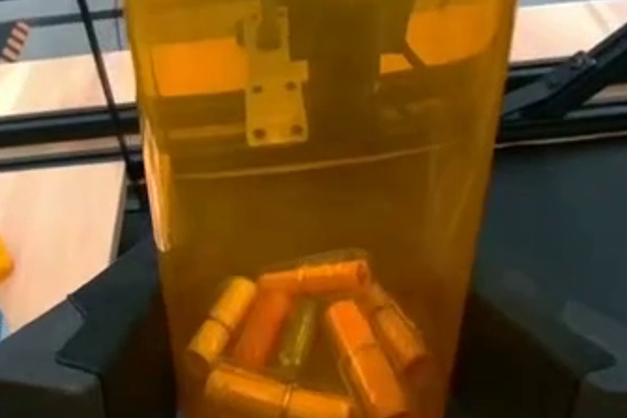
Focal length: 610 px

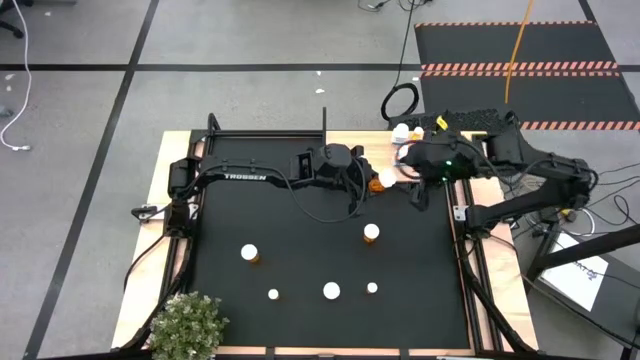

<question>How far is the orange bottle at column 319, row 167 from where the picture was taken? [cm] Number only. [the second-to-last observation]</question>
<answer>6.7</answer>
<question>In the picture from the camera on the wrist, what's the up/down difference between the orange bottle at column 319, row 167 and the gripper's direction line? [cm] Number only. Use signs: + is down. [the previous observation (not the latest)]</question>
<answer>-3.1</answer>
